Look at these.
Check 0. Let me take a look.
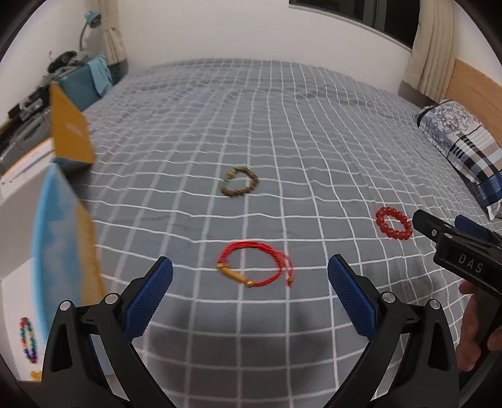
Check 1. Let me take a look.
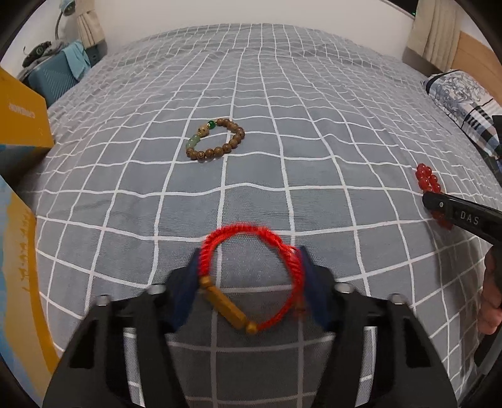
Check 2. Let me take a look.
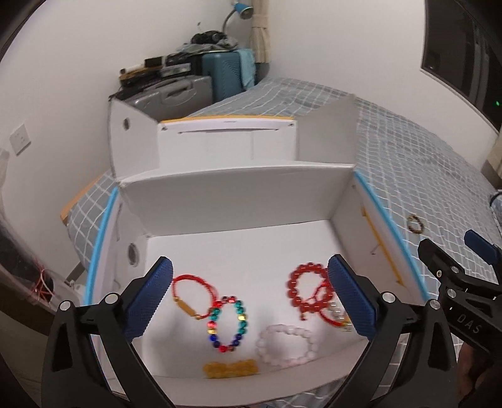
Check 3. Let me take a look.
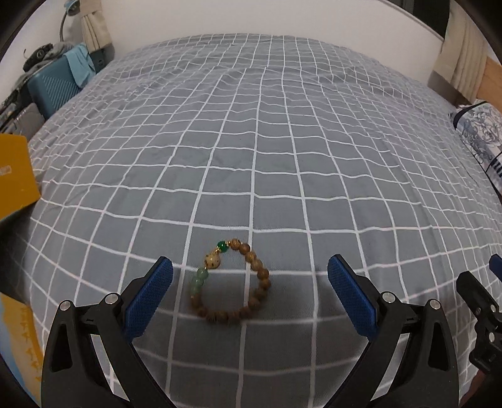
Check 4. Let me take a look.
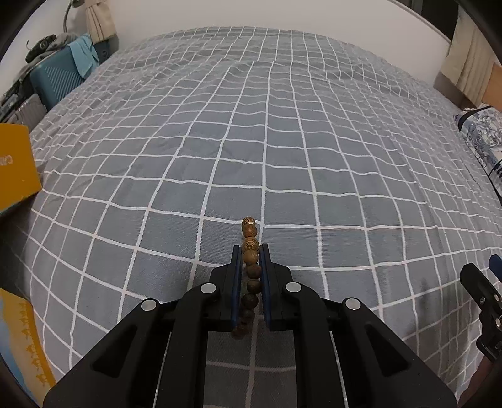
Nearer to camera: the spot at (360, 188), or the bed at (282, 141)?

spot at (360, 188)

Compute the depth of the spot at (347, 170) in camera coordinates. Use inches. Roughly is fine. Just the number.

8

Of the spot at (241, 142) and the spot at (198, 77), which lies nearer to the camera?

spot at (241, 142)

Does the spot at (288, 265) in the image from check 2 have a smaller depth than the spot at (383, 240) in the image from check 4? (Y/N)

N

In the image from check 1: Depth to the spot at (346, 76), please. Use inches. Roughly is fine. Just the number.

16

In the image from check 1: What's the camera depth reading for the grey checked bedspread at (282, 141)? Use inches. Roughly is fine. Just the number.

7

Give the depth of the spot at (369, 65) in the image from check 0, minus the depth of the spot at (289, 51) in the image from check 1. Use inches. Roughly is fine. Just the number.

10

